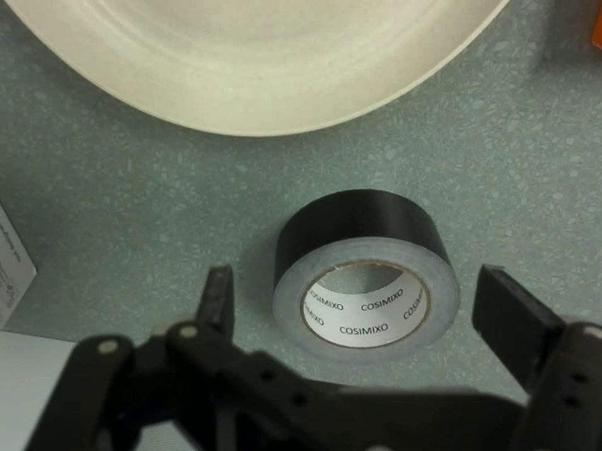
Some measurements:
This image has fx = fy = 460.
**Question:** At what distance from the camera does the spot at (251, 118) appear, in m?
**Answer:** 0.236 metres

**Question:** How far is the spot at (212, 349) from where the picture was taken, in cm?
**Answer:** 10.7 centimetres

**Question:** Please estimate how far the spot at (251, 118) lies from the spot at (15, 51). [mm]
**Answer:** 139 millimetres

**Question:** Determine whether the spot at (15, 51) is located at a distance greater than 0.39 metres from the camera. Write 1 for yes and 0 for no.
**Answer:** 0

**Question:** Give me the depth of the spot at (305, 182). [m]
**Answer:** 0.296 metres

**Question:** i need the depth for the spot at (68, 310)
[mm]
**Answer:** 365 millimetres

